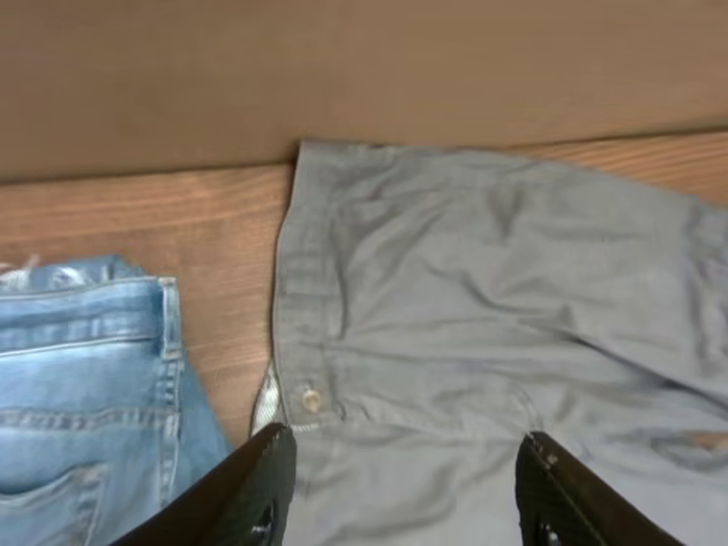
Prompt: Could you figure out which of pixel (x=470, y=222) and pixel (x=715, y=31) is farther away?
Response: pixel (x=470, y=222)

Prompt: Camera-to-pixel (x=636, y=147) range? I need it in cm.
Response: 51.3 centimeters

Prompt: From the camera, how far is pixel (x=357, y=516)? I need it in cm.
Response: 36.6 centimeters

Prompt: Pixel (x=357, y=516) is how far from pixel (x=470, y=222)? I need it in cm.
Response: 26.6 centimeters

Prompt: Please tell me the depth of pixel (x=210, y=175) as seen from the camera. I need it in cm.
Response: 42.4 centimeters

